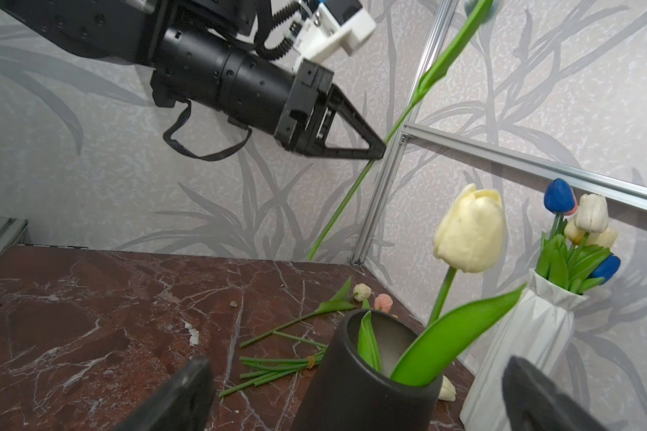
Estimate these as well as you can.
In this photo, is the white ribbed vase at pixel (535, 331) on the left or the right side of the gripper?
right
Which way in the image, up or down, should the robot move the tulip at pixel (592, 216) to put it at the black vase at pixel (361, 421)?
down
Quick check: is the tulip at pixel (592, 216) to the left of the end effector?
No.
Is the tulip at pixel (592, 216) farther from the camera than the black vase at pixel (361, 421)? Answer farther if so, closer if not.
farther
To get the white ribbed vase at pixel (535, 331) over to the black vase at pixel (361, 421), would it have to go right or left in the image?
left
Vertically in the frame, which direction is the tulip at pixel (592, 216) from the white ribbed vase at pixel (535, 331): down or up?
up
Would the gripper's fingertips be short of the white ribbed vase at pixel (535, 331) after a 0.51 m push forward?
No.
